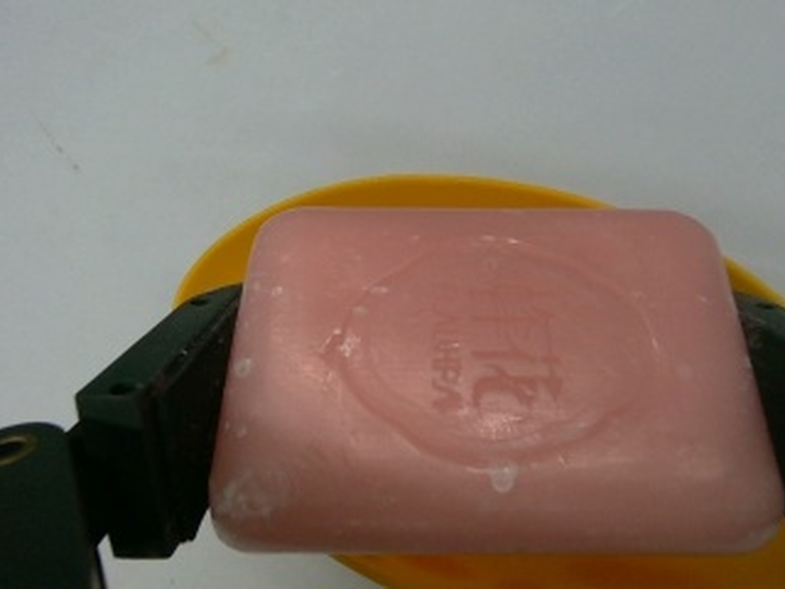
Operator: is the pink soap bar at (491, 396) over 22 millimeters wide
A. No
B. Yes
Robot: B
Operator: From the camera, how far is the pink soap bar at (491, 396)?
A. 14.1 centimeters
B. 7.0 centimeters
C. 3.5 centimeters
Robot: B
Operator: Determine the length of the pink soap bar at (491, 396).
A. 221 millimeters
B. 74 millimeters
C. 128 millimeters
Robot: B
